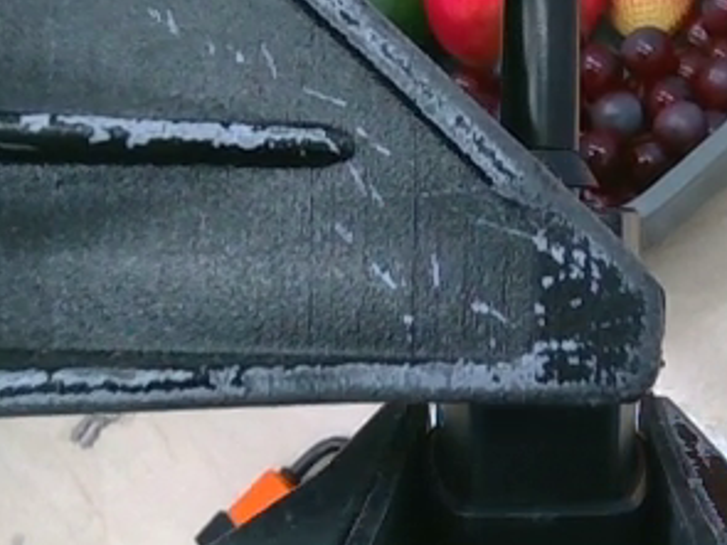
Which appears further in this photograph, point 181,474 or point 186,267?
point 181,474

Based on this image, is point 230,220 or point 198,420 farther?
point 198,420

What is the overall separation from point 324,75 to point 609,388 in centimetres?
3.9

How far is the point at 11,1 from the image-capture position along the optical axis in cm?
9.5

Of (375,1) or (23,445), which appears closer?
(375,1)

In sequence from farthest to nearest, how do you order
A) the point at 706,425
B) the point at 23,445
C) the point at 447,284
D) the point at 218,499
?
the point at 23,445, the point at 218,499, the point at 706,425, the point at 447,284

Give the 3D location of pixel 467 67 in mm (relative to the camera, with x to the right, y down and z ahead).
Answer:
(45, -88, 421)

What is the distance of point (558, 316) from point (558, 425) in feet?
0.05

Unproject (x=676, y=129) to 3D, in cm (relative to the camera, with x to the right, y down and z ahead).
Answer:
(11.3, -5.2, 34.0)

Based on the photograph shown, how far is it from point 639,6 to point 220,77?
0.34 metres

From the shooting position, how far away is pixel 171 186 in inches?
3.68

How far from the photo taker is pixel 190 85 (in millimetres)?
93

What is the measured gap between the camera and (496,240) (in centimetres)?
9.0

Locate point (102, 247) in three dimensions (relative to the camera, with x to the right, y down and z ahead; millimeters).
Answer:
(-23, -2, 94)

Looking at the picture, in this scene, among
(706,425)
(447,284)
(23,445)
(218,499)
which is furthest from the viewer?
(23,445)

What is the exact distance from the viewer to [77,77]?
94 mm

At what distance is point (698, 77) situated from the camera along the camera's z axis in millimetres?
355

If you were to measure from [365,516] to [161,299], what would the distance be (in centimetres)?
2.9

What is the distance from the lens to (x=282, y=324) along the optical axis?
0.305ft

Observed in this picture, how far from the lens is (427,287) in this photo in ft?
0.30

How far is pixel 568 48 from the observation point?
0.10 meters

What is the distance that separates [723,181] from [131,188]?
32.1 centimetres
